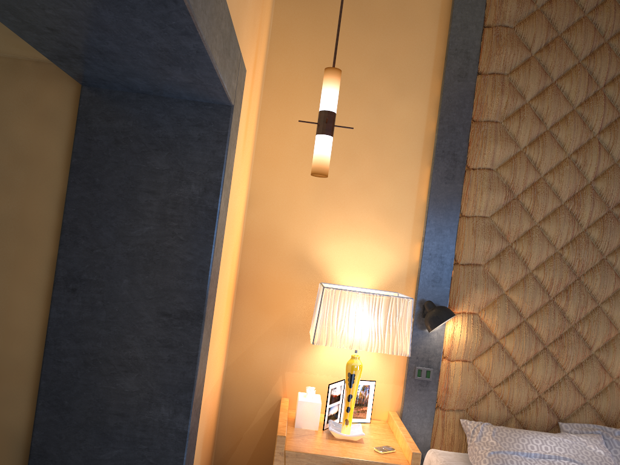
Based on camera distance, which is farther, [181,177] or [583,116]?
[583,116]

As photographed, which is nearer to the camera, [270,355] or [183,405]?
[183,405]

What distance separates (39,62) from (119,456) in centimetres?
155

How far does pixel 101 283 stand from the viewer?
2041mm

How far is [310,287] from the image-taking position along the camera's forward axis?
130 inches

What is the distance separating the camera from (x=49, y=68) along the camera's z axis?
2.09 metres

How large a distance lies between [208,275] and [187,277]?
0.08 metres

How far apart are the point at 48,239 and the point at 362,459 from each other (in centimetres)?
173

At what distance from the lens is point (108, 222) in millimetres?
2047

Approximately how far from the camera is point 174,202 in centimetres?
205

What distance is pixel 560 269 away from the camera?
10.6 ft

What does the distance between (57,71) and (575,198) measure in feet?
9.43

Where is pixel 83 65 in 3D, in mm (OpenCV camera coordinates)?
(-753, -595, 1788)

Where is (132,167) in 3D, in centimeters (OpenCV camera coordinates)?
(-68, -29, 205)

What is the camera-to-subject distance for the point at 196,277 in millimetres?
2049

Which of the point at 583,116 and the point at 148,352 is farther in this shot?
the point at 583,116

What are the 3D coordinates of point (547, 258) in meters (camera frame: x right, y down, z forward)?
(1.44, 0.09, 3.26)

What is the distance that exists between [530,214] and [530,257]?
267 millimetres

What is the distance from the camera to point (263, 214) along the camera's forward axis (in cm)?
330

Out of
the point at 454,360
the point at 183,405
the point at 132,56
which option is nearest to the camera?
the point at 132,56

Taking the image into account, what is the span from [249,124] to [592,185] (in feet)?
6.92

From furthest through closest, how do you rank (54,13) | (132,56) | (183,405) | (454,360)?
1. (454,360)
2. (183,405)
3. (132,56)
4. (54,13)

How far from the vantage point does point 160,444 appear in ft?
6.67
